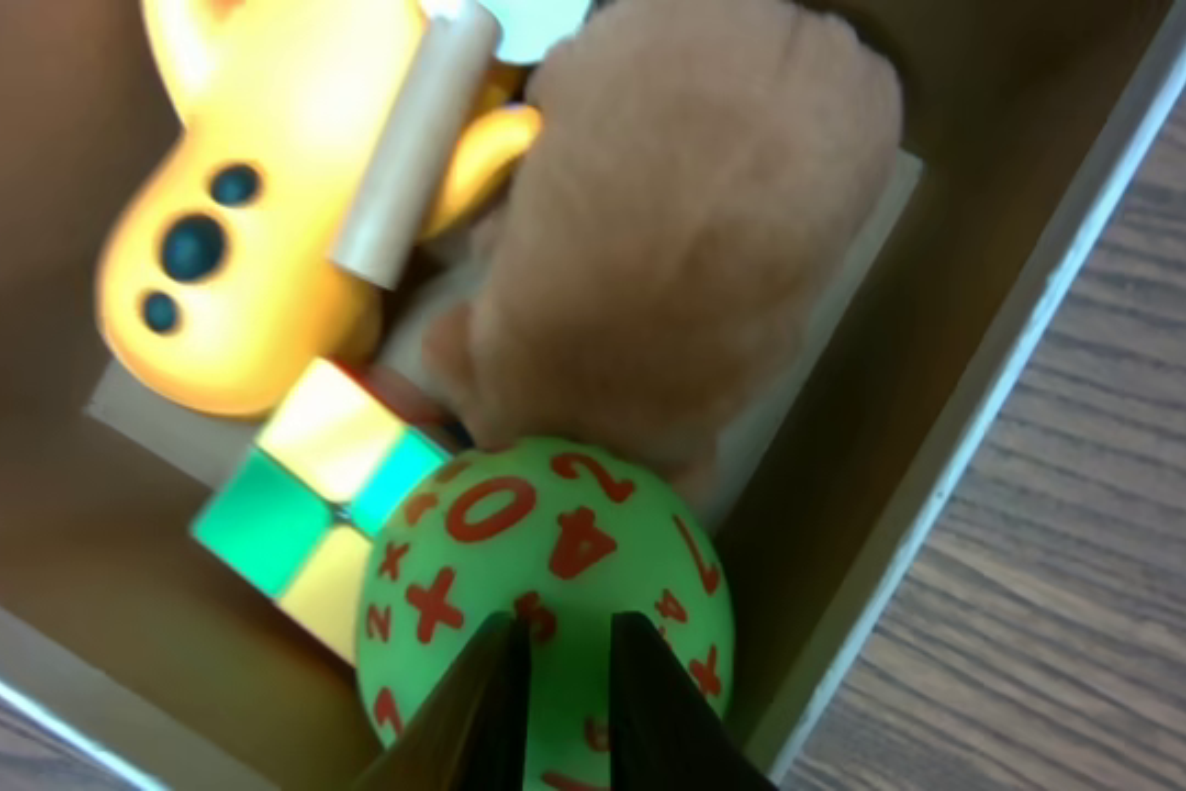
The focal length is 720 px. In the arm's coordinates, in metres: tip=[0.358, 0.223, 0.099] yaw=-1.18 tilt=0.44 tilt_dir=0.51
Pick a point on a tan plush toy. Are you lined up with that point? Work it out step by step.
Tan plush toy: at (706, 168)
Spot straight below the gripper: (555, 645)
Error right in the image ≈ 0.021 m
Error up in the image ≈ 0.070 m
Image right, in the arm's axes = (cos(yaw), sin(yaw)) = (cos(-1.18), sin(-1.18)) = (0.381, -0.925)
Image up, in the arm's axes = (-sin(yaw), cos(yaw)) = (0.925, 0.381)
Move = error right * image right + error up * image up = 0.021 * (0.381, -0.925) + 0.070 * (0.925, 0.381) = (0.073, 0.007) m
Target = tip + move = (0.358, 0.223) + (0.073, 0.007) = (0.431, 0.230) m
Distance to move = sqrt(0.073^2 + 0.007^2) = 0.073 m
Lined up (within 0.02 m)? 0.073 >= 0.02, so no
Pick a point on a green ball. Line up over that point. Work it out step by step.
Green ball: at (545, 535)
Spot straight below the gripper: (555, 645)
Error right in the image ≈ -0.002 m
Error up in the image ≈ 0.013 m
Image right, in the arm's axes = (cos(yaw), sin(yaw)) = (cos(-1.18), sin(-1.18)) = (0.381, -0.925)
Image up, in the arm's axes = (-sin(yaw), cos(yaw)) = (0.925, 0.381)
Move = error right * image right + error up * image up = -0.002 * (0.381, -0.925) + 0.013 * (0.925, 0.381) = (0.011, 0.007) m
Target = tip + move = (0.358, 0.223) + (0.011, 0.007) = (0.369, 0.230) m
Distance to move = sqrt(0.011^2 + 0.007^2) = 0.013 m
Already lined up (within 0.02 m)? 0.013 < 0.02, so yes
